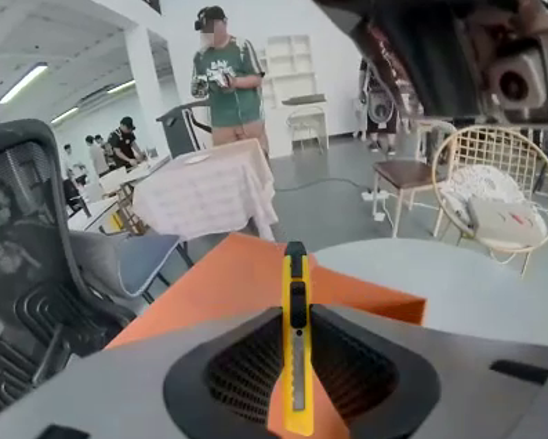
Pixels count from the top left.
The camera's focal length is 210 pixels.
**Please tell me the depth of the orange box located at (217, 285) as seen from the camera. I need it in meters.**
Approximately 0.231 m

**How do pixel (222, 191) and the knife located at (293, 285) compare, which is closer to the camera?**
The knife located at (293, 285)

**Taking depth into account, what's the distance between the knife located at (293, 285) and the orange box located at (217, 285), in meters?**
Approximately 0.144 m

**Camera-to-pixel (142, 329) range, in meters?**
Approximately 0.196 m

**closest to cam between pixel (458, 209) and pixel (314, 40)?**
Pixel (458, 209)

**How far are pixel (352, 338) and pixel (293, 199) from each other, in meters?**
Approximately 1.913 m

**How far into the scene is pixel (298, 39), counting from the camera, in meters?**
Approximately 2.532 m

